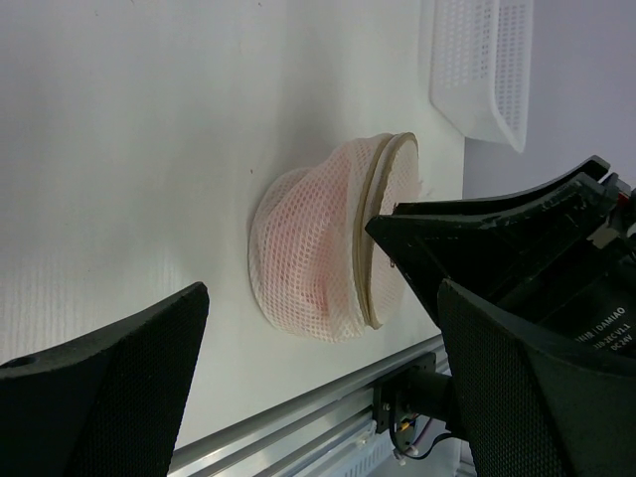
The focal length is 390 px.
If the goal is clearance from the pink bra seen at (298, 234), is the correct sideways move for the gripper right or left?
(1) left (2) right
Answer: (2)
How should the gripper move laterally to back off from the bag seen at (298, 288): to the right or to the left?
(1) right (2) left
Answer: (1)
